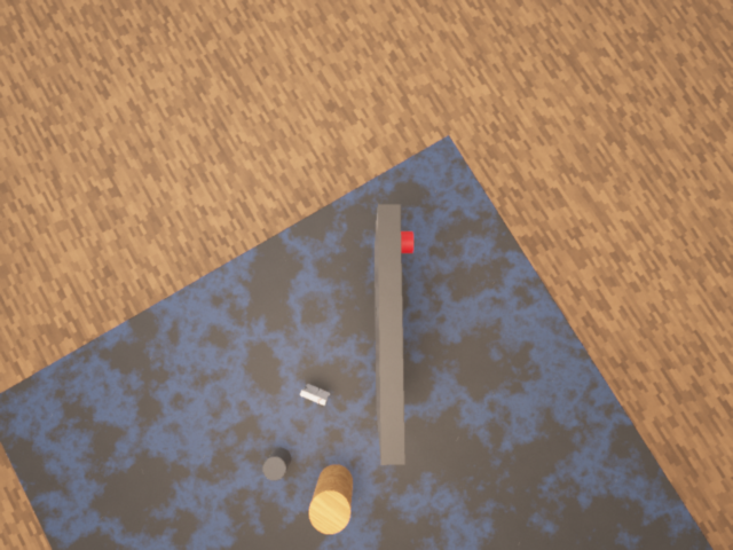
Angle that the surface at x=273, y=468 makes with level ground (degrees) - 0 degrees
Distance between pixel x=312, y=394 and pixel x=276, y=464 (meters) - 0.100 m
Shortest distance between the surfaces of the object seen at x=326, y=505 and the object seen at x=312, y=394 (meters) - 0.088 m
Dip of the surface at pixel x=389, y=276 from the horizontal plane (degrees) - 0 degrees
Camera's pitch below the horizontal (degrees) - 84 degrees
